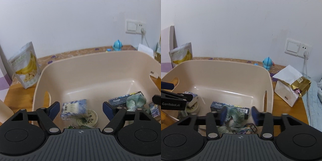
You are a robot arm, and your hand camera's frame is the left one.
Input: Which one is more in the foreground, the spot at column 80, row 146 or the round tin at column 89, row 119?
Output: the spot at column 80, row 146
Input: Depth-wise, which is further back, the beige bin at column 100, row 64 or the banana-chip pouch at column 25, row 66?
Output: the banana-chip pouch
Input: Depth check: which is nearer the camera, the spot at column 67, row 67 or the spot at column 40, row 31?
Output: the spot at column 67, row 67
Input: Is the spot at column 111, row 8 less than 70 centimetres out from the lens? Yes or no?
Output: yes
